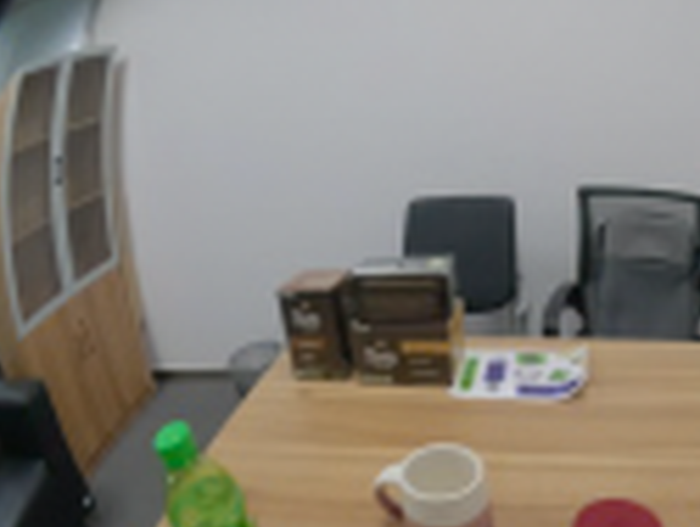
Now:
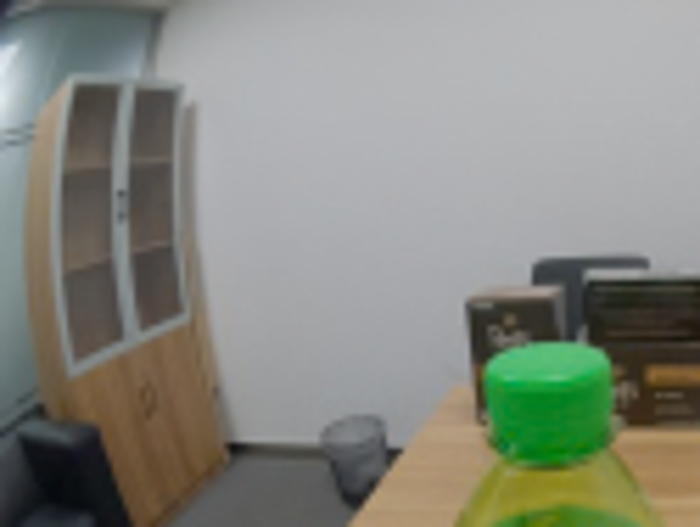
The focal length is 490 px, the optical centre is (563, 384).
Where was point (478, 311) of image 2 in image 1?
[285, 298]
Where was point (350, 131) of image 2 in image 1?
[255, 80]
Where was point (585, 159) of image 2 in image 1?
[465, 102]
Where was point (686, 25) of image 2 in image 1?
out of view
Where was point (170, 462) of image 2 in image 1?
[105, 397]
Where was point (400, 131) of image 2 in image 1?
[299, 79]
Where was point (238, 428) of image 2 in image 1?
[161, 357]
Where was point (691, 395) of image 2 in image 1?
[437, 362]
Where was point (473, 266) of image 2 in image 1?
[359, 201]
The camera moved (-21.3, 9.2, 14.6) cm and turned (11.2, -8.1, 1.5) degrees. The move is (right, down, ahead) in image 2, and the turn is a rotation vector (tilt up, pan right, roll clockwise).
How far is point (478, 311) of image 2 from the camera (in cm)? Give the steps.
Match in image 1: (285, 298)
Lens distortion: too large to triangulate
Estimated depth ≈ 51.6 cm
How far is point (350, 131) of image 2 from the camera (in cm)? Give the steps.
Match in image 1: (255, 80)
Lens distortion: too large to triangulate
Estimated depth ≈ 154.8 cm
